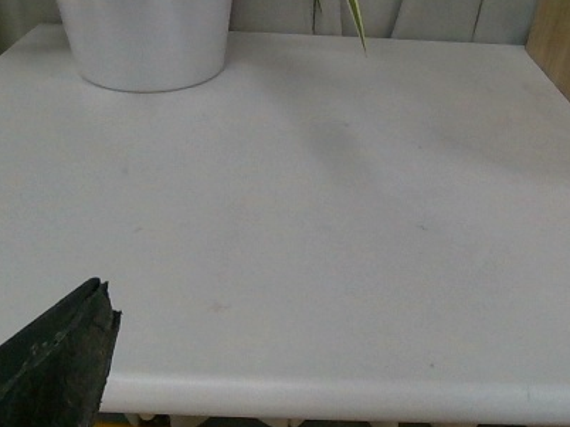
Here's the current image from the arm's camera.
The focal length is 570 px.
Q: A puck slides from the white pot at [142, 7] horizontally toward the right border of the image. Will it go over the image's central vertical line?
[1] yes
[2] no
A: 1
Q: If a printed copy of the photo were rotated by 180 degrees twice, where would the white pot at [142, 7] be, left or right?
[1] left
[2] right
A: 1
